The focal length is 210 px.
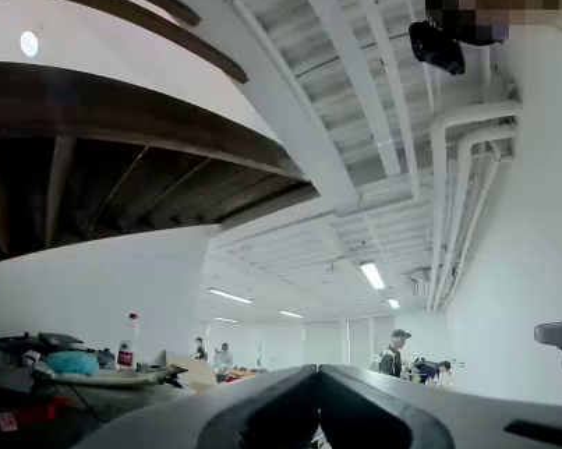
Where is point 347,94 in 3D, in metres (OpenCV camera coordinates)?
(0.382, -0.822, 1.195)

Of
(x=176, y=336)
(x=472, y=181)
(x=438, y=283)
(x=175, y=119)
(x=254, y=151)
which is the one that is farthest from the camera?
(x=438, y=283)

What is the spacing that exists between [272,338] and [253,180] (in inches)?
189.61

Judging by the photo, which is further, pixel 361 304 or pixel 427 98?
pixel 361 304

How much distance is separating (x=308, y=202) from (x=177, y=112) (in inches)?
47.76

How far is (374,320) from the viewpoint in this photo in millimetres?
4432

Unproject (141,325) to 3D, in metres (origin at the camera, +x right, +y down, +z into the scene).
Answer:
(-1.136, 0.746, 1.435)

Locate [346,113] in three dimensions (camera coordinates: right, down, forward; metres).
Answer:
(0.412, -0.757, 1.324)

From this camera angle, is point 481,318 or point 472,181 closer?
point 472,181

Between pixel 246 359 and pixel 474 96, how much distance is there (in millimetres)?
6244

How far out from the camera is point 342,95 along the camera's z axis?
1209mm

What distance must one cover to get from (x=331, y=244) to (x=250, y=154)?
1.66m

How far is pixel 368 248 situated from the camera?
271.6 centimetres

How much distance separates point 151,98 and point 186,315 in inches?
70.93

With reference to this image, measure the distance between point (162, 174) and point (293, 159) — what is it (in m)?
0.77

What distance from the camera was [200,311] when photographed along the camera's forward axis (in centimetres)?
469.0

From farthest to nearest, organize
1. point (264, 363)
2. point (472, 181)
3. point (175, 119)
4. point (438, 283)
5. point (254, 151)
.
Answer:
point (264, 363), point (438, 283), point (472, 181), point (254, 151), point (175, 119)

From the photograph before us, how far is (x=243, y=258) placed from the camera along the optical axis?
132.92 inches

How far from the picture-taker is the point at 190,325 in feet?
5.98

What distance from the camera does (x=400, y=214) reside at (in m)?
2.05

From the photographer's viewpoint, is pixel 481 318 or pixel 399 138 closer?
pixel 399 138

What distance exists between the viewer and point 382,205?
1535 mm

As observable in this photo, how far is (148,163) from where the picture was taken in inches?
36.44
